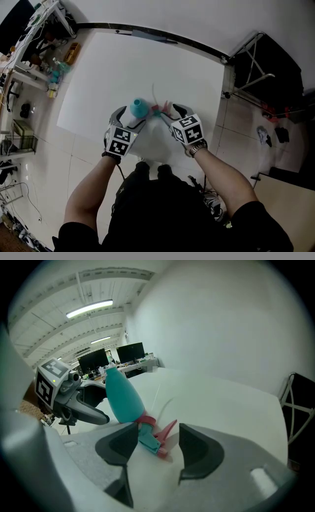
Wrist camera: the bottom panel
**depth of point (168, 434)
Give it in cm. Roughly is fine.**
14 cm or so.

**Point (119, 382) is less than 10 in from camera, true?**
yep

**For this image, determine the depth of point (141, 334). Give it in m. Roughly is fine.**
It's roughly 1.88 m from the lens.

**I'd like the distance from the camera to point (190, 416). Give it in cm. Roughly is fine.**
The depth is 17 cm.

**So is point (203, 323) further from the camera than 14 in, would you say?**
yep

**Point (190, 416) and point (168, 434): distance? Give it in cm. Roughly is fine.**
The distance is about 7 cm.

